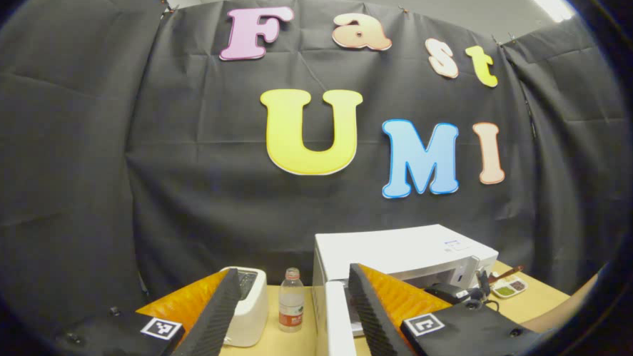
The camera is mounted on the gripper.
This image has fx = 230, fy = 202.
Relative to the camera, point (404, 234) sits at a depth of 61.5 centimetres.
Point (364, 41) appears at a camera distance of 76.4 centimetres.
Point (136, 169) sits 61.7 centimetres from the camera.
